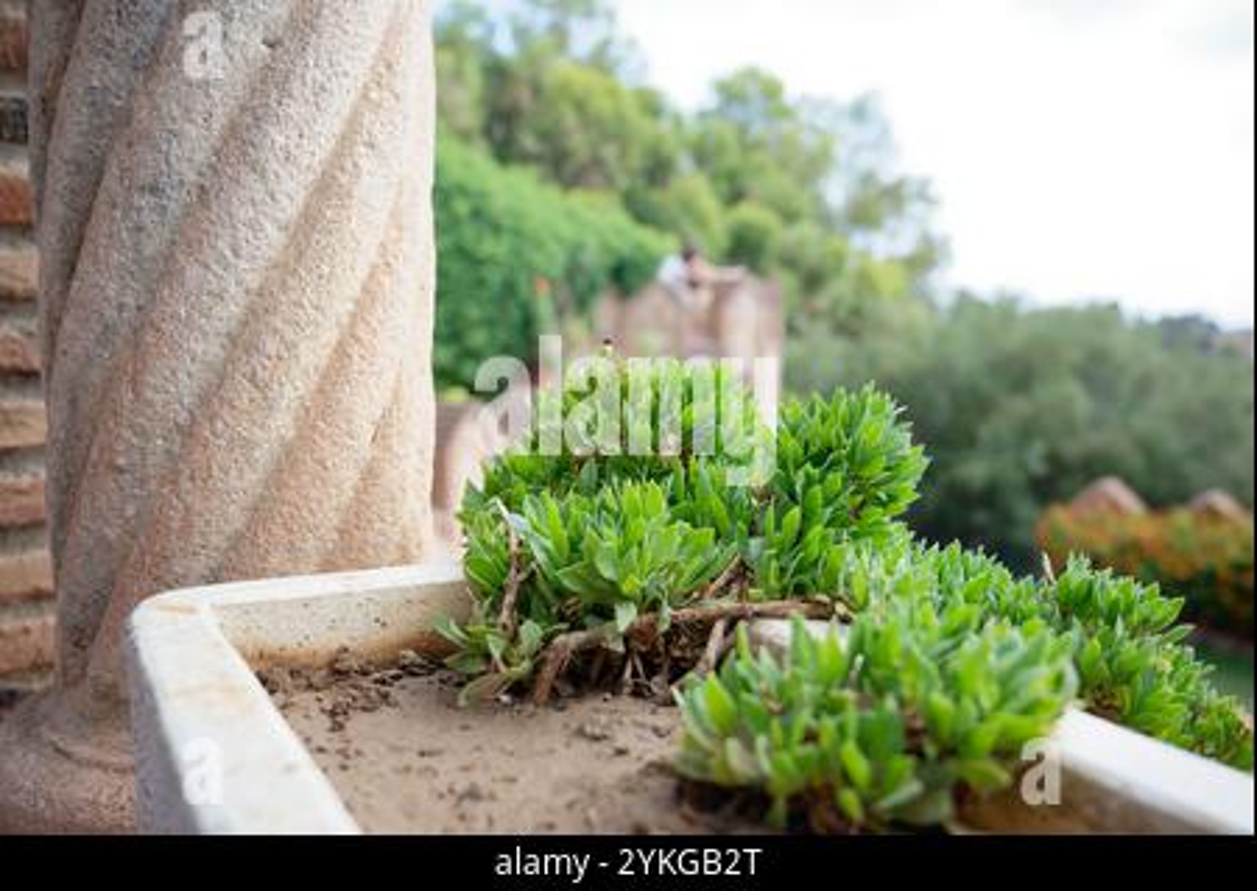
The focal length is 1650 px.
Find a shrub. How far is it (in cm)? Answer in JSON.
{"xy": [805, 554], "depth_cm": 82.1}
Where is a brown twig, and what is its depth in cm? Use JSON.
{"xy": [512, 582], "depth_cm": 81.6}
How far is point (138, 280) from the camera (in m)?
0.89
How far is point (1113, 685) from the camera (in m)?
0.75
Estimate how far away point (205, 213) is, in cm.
87.5
